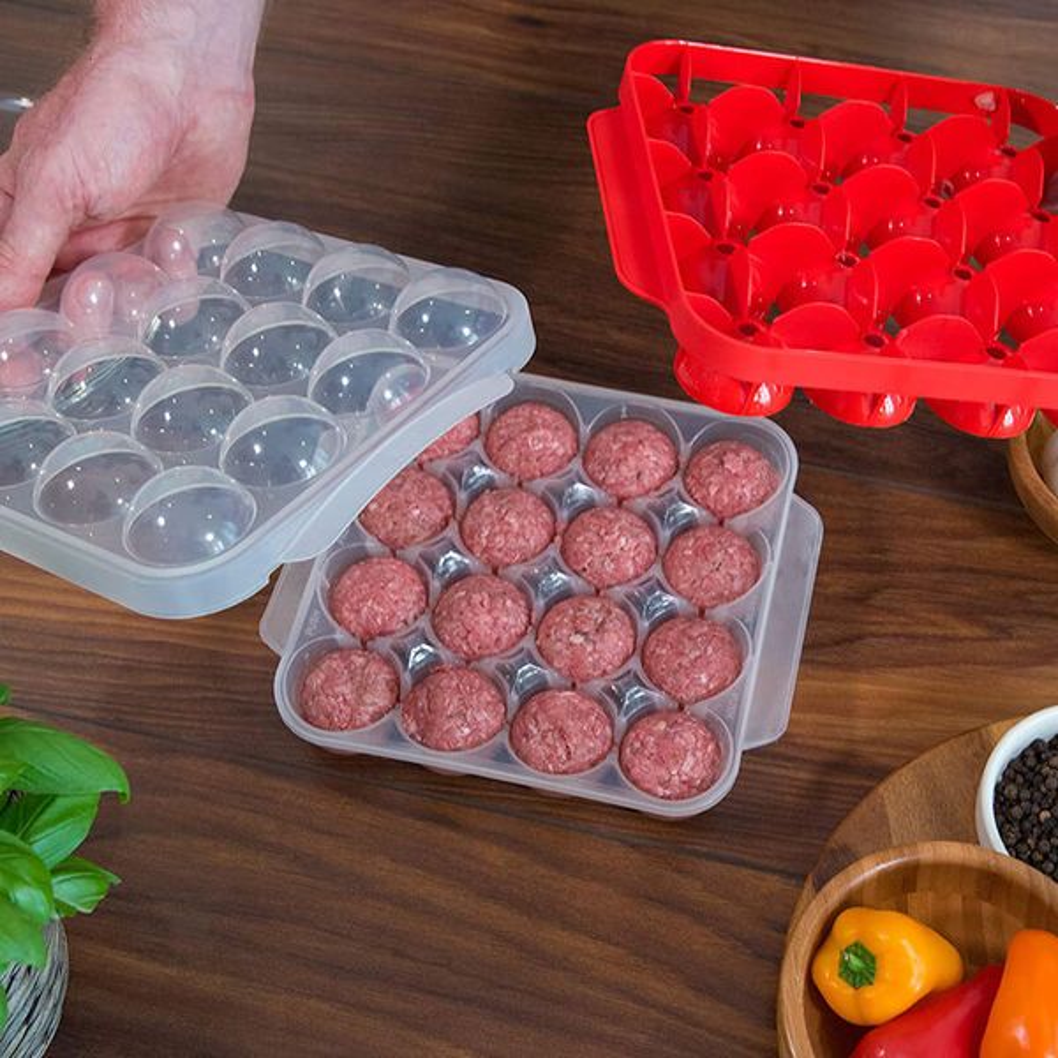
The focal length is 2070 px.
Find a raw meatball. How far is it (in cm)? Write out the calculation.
Position in the image: (670, 755)
Edges: (621, 746), (722, 766)
Size in pixels = sqrt((722 - 621)^2 + (766 - 746)^2) = 103 px
Physical size: about 3.6 cm
Distance = focal length * physical size / size in pixels = 2070 * 3.6 / 103 = 72.3 cm
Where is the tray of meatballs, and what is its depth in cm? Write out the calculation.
Position in the image: (563, 602)
Edges: (283, 655), (817, 554)
Size in pixels = sqrt((817 - 283)^2 + (655 - 554)^2) = 543 px
Physical size: about 20.3 cm
Distance = focal length * physical size / size in pixels = 2070 * 20.3 / 543 = 77.4 cm
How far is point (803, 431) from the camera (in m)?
0.84
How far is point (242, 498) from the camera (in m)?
0.69
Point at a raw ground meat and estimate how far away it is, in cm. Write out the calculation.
Position in the image: (454, 709)
Edges: (401, 715), (503, 704)
Size in pixels = sqrt((503 - 401)^2 + (715 - 704)^2) = 103 px
Physical size: about 3.7 cm
Distance = focal length * physical size / size in pixels = 2070 * 3.7 / 103 = 74.4 cm
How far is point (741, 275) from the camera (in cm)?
69.9
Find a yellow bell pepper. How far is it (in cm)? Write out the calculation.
Position in the image: (882, 965)
Edges: (812, 972), (960, 956)
Size in pixels = sqrt((960 - 812)^2 + (972 - 956)^2) = 149 px
Physical size: about 4.6 cm
Distance = focal length * physical size / size in pixels = 2070 * 4.6 / 149 = 63.9 cm
